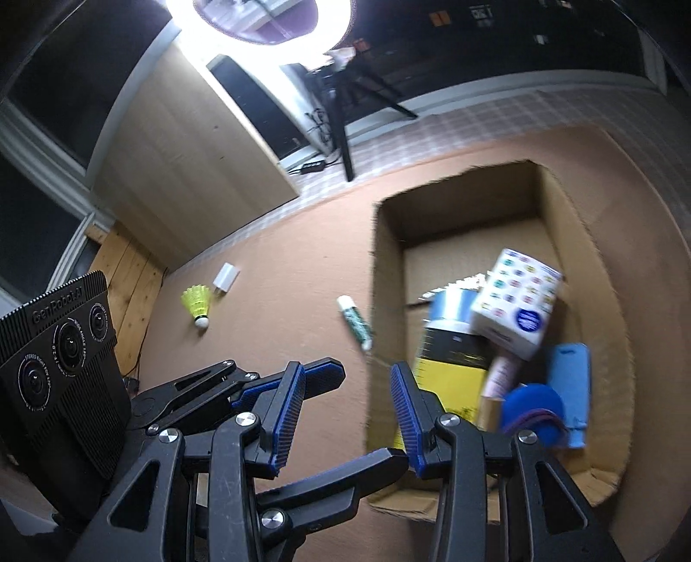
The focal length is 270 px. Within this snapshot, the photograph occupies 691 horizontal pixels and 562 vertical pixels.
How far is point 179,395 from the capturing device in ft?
0.388

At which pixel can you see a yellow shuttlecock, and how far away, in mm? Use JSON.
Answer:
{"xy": [198, 302], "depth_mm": 450}

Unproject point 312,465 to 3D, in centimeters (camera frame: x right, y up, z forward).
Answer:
(-3.5, -16.6, 22.9)

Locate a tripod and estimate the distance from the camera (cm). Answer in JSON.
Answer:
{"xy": [340, 129], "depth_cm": 35.7}

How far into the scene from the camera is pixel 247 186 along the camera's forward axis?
46.4cm

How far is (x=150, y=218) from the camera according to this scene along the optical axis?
21.80 inches

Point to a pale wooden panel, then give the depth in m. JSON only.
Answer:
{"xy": [189, 159], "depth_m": 0.414}

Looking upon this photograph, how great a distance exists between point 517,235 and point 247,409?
25.9 cm

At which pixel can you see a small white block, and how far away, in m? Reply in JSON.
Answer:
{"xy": [227, 276], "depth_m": 0.445}

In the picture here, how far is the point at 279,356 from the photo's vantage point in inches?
12.48

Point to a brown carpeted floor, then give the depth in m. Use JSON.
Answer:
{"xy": [281, 268], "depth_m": 0.391}

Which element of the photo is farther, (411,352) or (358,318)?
(358,318)

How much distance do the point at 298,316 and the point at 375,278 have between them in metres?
0.148

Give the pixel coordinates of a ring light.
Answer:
[258,17]

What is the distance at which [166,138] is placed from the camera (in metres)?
0.369

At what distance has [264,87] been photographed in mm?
355

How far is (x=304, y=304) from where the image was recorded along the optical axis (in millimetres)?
331

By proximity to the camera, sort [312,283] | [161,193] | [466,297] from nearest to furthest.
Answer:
[466,297], [312,283], [161,193]

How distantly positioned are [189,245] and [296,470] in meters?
0.630

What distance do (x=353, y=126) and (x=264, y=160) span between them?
198mm

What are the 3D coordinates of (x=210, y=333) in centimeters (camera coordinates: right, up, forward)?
(-24.2, -6.0, 43.0)

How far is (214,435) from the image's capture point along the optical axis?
0.067 m

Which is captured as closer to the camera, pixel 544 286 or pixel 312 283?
pixel 544 286
